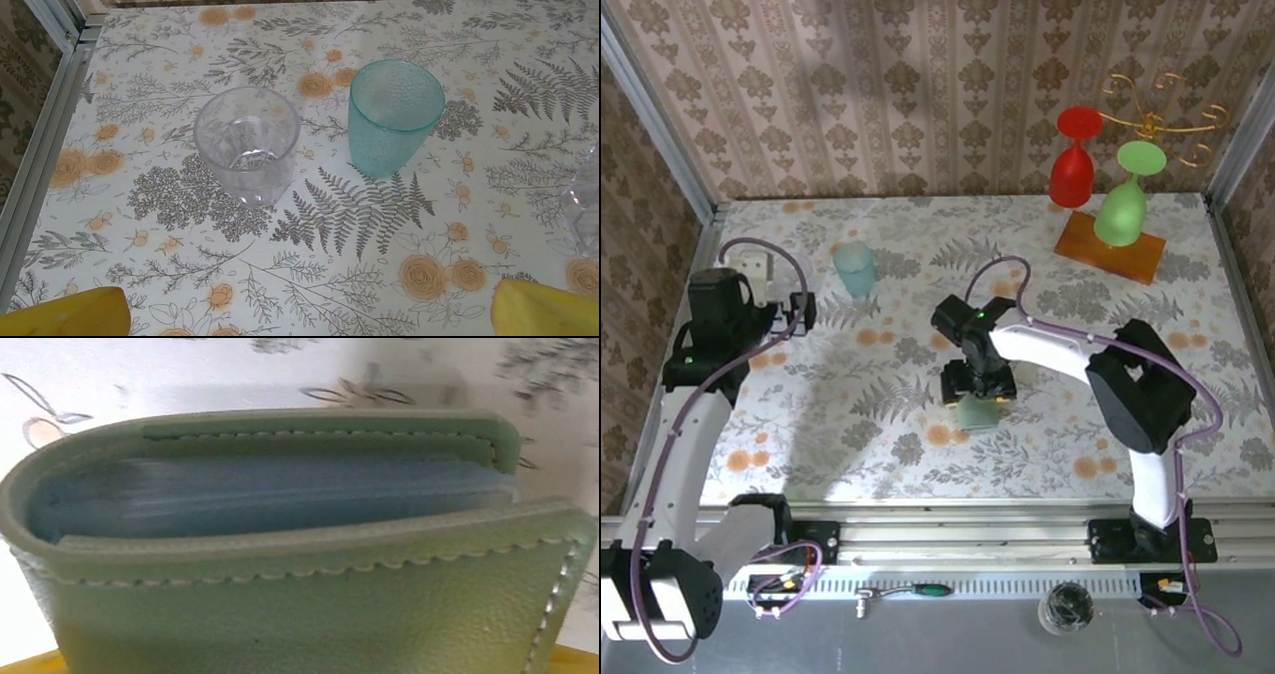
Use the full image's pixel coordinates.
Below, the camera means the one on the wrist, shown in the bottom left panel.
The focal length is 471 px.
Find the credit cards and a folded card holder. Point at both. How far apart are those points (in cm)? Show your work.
Credit cards: pixel (269, 494), depth ~ 7.0 cm
Folded card holder: pixel (306, 615), depth ~ 5.3 cm
Difference across the image ~ 1.4 cm
Depth difference = 7.0 - 5.3 = 1.7 cm
Straight-line distance = sqrt(difference across the image**2 + depth difference**2) = sqrt(1.4**2 + 1.7**2) = 2.2 cm
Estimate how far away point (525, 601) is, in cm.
5.6
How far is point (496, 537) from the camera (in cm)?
5.2
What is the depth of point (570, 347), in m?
0.08
